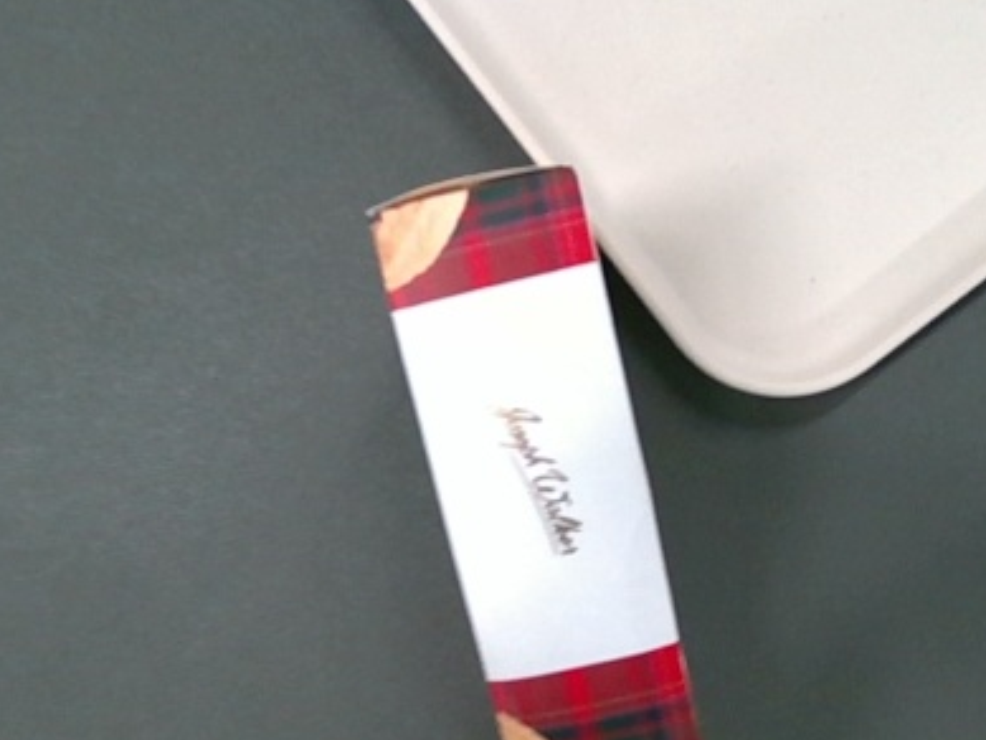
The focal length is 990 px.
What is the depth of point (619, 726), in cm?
18.5
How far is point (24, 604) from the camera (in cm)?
26.8
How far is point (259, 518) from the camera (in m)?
0.27
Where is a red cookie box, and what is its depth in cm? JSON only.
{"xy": [541, 606], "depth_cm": 18.4}
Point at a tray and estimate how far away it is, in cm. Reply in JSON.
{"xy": [903, 100], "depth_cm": 24.7}
